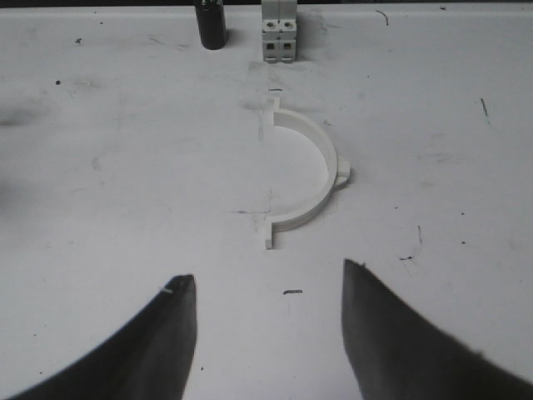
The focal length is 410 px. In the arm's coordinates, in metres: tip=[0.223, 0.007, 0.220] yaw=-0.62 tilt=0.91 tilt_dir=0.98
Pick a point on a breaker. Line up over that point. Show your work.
Breaker: at (279, 34)
Going straight down, the gripper lands at: (285, 389)
Error right in the image ≈ 0.006 m
Error up in the image ≈ 0.322 m
Image right, in the arm's axes = (cos(yaw), sin(yaw)) = (cos(-0.62), sin(-0.62)) = (0.814, -0.581)
Image up, in the arm's axes = (-sin(yaw), cos(yaw)) = (0.581, 0.814)
Move = error right * image right + error up * image up = 0.006 * (0.814, -0.581) + 0.322 * (0.581, 0.814) = (0.192, 0.259) m
New position = tip + move = (0.223, 0.007) + (0.192, 0.259) = (0.415, 0.266) m
Length of the move = sqrt(0.192^2 + 0.259^2) = 0.322 m
Lined up before the move (within 0.02 m)? 0.322 >= 0.02, so no
